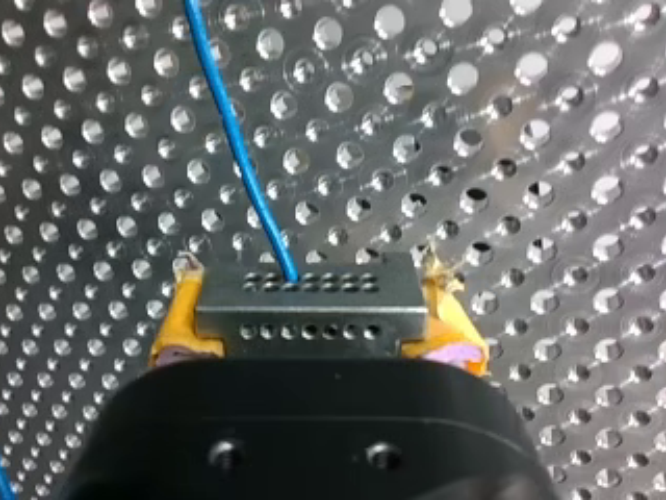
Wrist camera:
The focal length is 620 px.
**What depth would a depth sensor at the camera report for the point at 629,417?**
0.236 metres

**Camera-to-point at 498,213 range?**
0.214 metres

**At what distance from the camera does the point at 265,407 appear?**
0.082 metres

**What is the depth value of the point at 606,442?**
0.243 metres

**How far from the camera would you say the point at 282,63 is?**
0.212 metres

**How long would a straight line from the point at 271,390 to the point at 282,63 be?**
0.152 metres

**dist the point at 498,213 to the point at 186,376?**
0.152 metres

